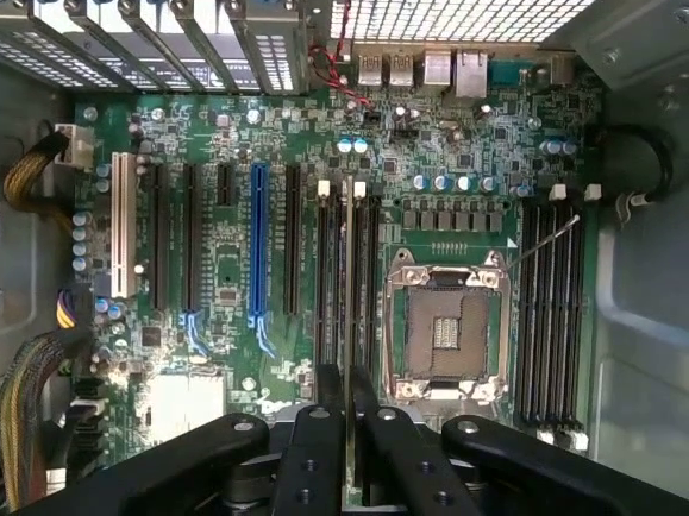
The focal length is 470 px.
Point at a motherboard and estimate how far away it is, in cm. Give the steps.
Pixel: (262, 239)
Endpoints: (75, 281), (596, 237)
Apparent size = sqrt((596 - 75)^2 + (281 - 237)^2) = 523 px
Physical size ≈ 32.3 cm
Distance = focal length * physical size / apparent size = 470 * 32.3 / 523 = 29.0 cm
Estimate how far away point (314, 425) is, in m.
0.103
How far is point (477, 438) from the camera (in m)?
0.096
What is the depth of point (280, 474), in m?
0.081
